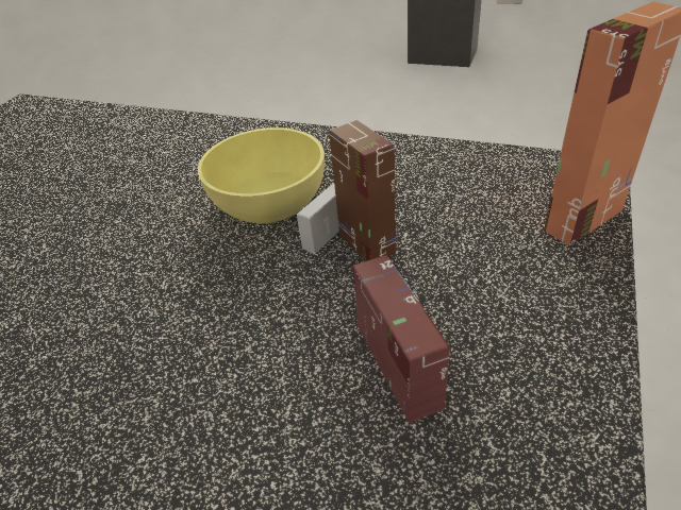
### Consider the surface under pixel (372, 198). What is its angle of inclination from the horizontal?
90 deg

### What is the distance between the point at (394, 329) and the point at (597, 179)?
20.5 cm

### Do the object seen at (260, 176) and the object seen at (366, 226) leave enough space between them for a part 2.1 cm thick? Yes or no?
Yes

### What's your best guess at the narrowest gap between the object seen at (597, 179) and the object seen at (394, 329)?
15.5 cm

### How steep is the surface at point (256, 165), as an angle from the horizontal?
56 deg

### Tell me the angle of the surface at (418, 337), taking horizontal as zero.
0 deg

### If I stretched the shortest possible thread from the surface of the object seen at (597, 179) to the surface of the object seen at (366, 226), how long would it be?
12.1 cm

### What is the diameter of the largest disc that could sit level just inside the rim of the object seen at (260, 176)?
10.5 cm

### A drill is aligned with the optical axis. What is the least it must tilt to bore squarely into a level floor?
49 deg

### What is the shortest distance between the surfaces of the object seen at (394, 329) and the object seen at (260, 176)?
12.6 cm

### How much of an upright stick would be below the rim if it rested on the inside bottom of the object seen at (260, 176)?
3.9 cm

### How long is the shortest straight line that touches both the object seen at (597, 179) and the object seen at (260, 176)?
18.6 cm

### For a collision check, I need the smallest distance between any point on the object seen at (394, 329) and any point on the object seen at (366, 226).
5.5 cm

